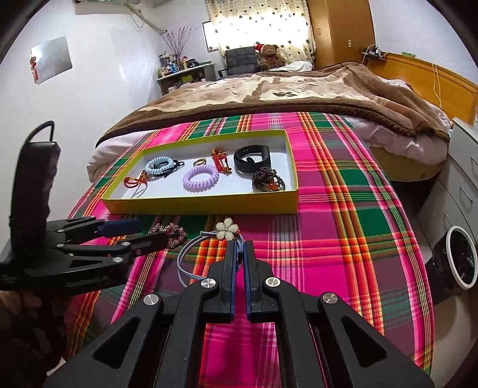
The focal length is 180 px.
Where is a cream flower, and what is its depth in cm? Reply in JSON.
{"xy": [226, 228], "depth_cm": 12.9}
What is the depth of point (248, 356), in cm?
10.0
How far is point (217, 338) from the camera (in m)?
0.113
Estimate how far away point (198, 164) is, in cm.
28.8
